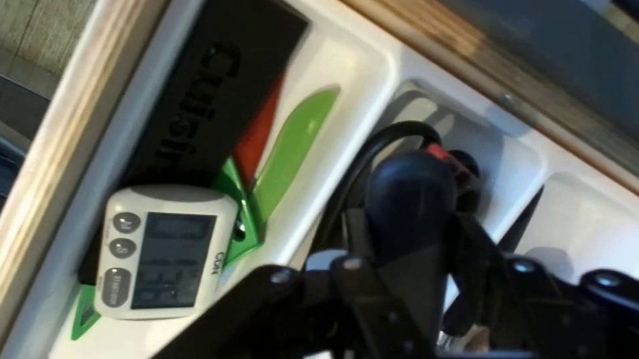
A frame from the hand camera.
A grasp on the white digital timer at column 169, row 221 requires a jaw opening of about 62mm.
